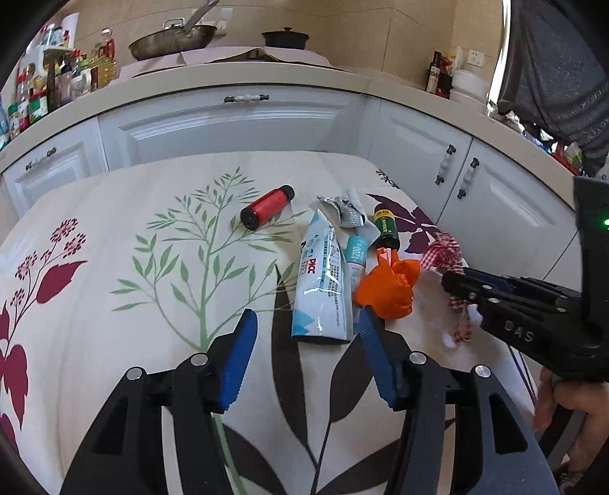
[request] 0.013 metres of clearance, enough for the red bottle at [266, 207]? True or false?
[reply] false
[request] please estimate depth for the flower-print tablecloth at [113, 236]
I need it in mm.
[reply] roughly 188 millimetres
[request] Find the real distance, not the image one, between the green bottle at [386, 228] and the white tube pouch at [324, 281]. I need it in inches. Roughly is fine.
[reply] roughly 4 inches
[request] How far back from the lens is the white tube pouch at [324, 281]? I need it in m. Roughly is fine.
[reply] roughly 0.15 metres
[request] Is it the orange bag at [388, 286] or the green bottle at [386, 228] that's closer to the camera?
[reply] the orange bag
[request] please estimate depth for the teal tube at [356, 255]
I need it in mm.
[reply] roughly 193 millimetres
